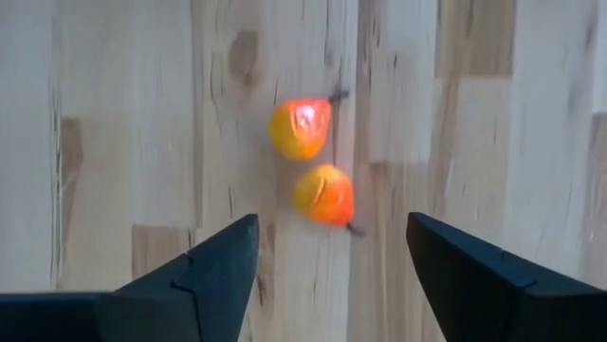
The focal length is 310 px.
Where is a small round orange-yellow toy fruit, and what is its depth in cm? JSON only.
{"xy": [323, 193], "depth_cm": 15.3}
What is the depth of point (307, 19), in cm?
17.6
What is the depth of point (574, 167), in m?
0.173
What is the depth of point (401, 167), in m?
0.177
